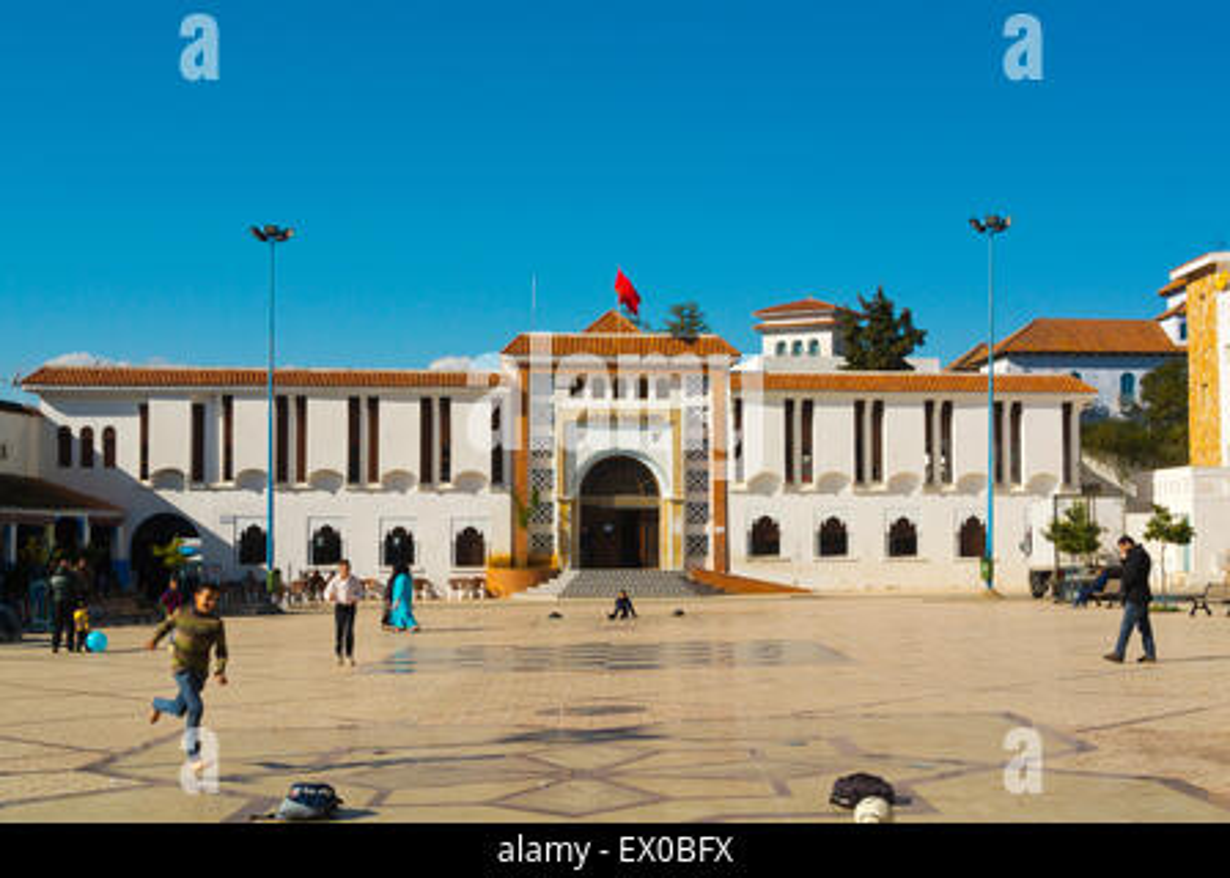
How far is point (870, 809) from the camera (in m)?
7.430
